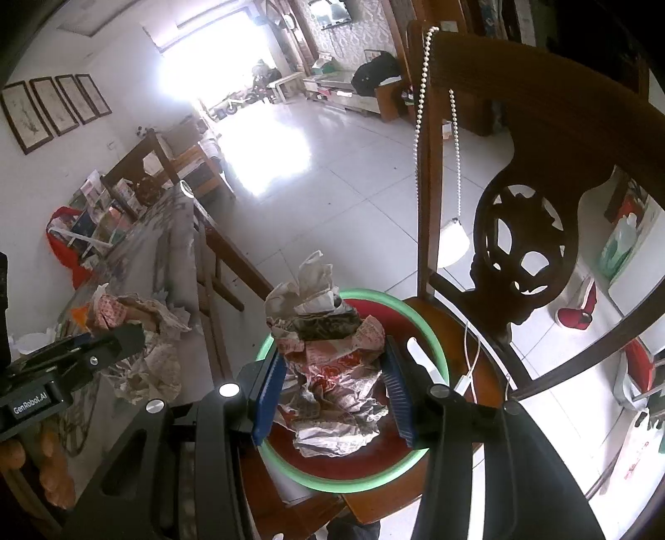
### Tell me the distance between the camera and the point at x=233, y=149. [centimeters]
It's roughly 289.4 centimetres from the lens.

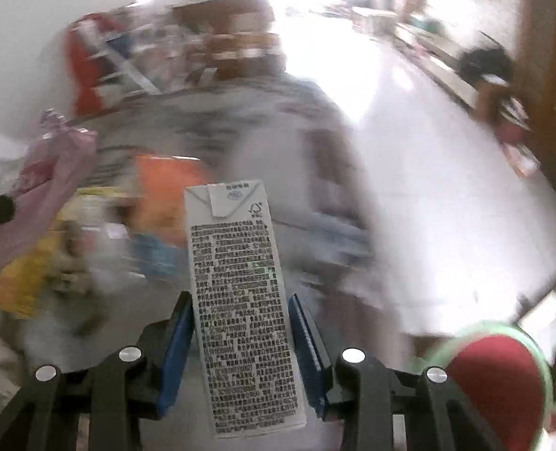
### Tell me the distance between the camera and the point at x=327, y=382. [centimeters]
It's roughly 7.1 centimetres from the lens.

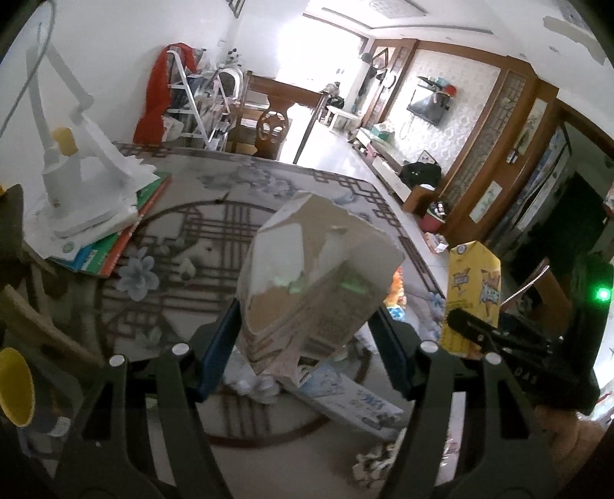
### Tell me the distance between the camera and the point at x=366, y=141. [centimeters]
It's roughly 347.3 centimetres from the lens.

